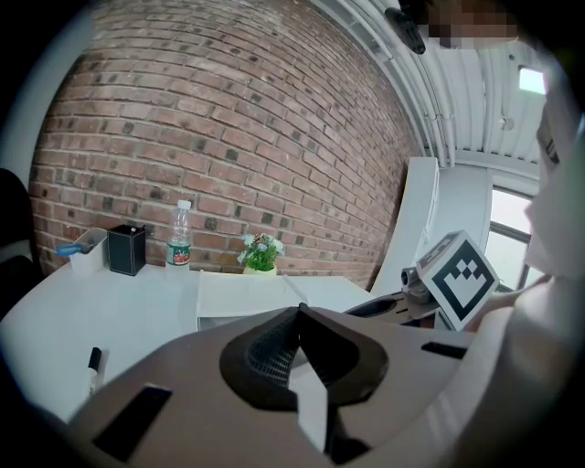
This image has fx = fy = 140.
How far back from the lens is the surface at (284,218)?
approximately 559 millimeters
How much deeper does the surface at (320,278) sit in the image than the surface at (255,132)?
approximately 295 millimeters
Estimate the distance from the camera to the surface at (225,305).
approximately 224 millimeters
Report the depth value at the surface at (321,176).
approximately 598 millimeters
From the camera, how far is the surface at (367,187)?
approximately 812 millimeters
